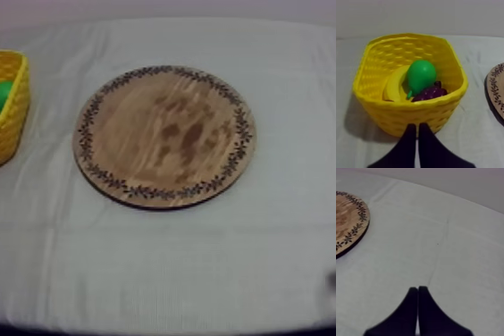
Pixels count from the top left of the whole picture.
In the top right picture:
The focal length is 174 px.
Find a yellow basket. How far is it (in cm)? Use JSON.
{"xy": [397, 114], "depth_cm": 23.4}
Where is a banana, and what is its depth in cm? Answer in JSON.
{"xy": [394, 84], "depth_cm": 38.7}
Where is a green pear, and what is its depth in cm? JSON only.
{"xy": [421, 75], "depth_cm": 36.2}
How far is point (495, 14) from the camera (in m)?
0.577
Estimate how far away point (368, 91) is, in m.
0.324
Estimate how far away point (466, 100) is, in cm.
37.7
